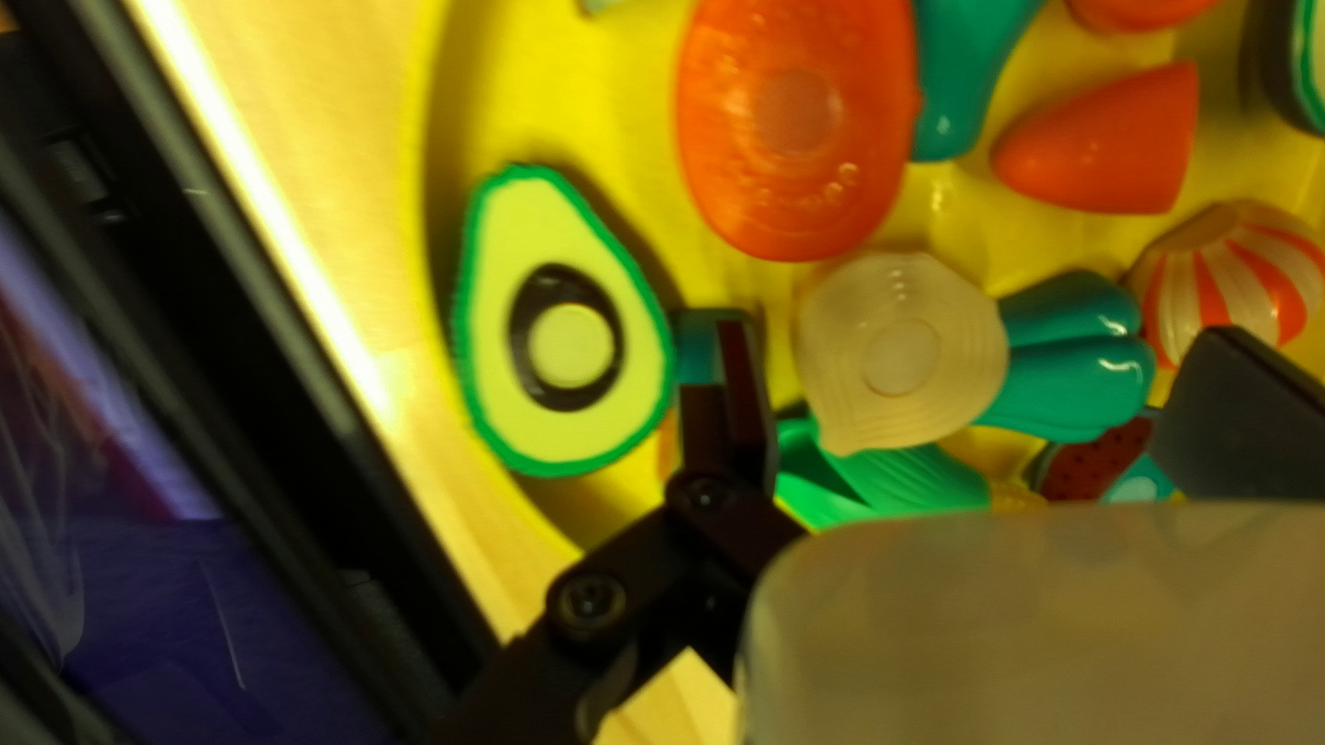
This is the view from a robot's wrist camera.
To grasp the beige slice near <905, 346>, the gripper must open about 0.048m.
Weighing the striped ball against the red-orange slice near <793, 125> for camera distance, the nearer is the red-orange slice.
